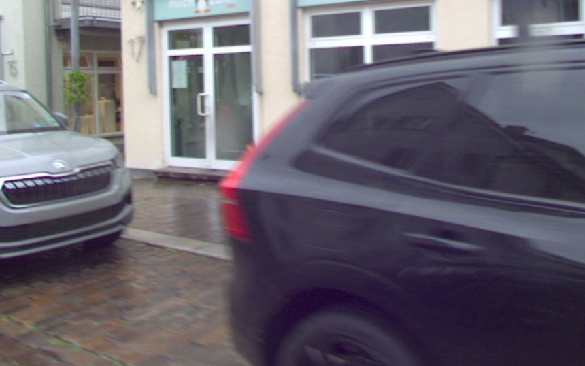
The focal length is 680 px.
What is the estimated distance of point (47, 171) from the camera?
536 centimetres

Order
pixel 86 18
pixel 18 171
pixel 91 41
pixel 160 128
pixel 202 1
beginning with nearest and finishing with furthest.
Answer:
pixel 18 171, pixel 202 1, pixel 160 128, pixel 86 18, pixel 91 41

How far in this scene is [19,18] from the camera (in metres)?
14.1

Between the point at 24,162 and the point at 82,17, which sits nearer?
the point at 24,162

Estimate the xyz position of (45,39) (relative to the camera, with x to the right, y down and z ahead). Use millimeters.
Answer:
(-5346, -3004, 14388)

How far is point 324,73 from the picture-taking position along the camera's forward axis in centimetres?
302

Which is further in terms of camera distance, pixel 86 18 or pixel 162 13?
pixel 86 18

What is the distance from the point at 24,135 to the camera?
6170 mm

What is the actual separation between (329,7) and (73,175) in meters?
4.68

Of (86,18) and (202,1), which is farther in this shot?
(86,18)

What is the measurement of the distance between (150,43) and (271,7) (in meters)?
2.34

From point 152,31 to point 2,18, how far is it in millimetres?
5608

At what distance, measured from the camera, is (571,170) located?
2.45m

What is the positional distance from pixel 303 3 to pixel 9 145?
4.67m

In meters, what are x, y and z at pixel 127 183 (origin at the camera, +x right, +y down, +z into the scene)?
(-1.48, -0.01, 6.12)

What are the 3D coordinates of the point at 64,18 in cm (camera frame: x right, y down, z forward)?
(-516, -363, 1502)

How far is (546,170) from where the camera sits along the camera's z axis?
2.50m

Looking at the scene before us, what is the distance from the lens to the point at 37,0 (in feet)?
46.9

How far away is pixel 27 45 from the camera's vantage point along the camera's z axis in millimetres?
14217

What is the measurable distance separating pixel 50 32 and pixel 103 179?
33.4 ft

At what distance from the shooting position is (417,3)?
8270 mm

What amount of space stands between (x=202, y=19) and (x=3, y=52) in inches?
260

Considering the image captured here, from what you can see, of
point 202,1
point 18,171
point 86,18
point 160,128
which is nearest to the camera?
point 18,171
